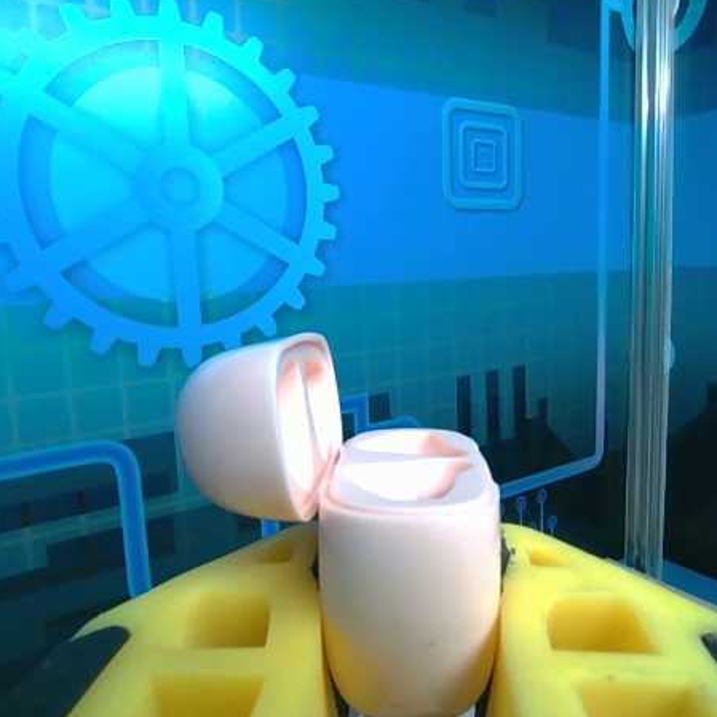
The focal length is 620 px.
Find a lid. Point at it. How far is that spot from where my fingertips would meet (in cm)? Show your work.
Where the fingertips would meet: at (412, 564), depth ~ 9.3 cm
Lid: at (261, 428), depth ~ 6.8 cm
Forward = object depth - fingertip depth = 6.8 - 9.3 = -2.5 cm
Right of the fingertips ~ -1.7 cm
Down from the fingertips ~ -2.4 cm
Straight-line distance = sqrt(forward**2 + right**2 + down**2) = sqrt((-2.5)**2 + (-1.7)**2 + (-2.4)**2) = 3.9 cm
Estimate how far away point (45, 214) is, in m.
0.449
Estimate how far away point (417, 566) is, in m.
0.064
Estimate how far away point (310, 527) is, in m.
0.086
